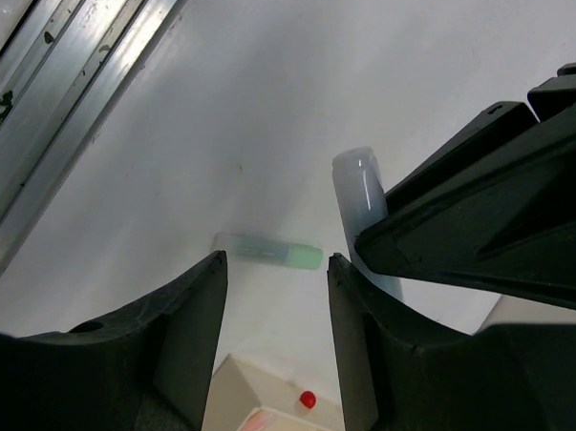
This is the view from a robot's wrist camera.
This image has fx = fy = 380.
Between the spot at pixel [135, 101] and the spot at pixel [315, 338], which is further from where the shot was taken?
The spot at pixel [315, 338].
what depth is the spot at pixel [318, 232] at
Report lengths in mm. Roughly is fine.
398 millimetres.
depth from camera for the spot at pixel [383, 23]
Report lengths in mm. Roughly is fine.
347 millimetres.
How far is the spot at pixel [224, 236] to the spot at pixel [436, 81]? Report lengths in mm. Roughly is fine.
286 millimetres.
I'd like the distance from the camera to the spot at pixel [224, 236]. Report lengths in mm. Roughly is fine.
340 millimetres.
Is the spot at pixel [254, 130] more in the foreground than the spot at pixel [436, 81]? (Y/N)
Y.
